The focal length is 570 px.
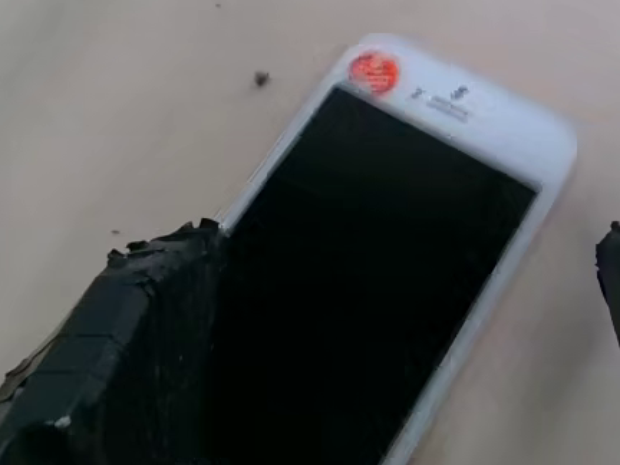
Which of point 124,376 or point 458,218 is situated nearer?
point 124,376

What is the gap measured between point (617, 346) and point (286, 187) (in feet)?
0.229

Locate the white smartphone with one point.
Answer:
(381,277)

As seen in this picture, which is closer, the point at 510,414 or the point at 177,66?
the point at 510,414

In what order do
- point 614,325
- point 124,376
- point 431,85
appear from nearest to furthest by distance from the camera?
point 124,376
point 614,325
point 431,85

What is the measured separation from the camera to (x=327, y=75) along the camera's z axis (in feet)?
0.414

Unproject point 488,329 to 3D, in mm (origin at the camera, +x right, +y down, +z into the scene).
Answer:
(33, 18, 104)

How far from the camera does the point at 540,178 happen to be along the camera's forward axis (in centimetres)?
11.1

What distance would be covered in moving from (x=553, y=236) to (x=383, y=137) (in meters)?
0.040

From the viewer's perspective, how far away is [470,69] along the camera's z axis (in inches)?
4.76

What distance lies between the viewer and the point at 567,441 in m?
0.094

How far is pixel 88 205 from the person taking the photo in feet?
0.408

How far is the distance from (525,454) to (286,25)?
0.103 meters

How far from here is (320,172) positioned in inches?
4.73

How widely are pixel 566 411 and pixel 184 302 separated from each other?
0.217ft

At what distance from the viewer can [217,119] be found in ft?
0.415

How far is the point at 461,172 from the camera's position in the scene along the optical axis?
4.53 inches

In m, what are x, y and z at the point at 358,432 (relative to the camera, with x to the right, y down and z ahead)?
(0.009, 0.035, 0.102)
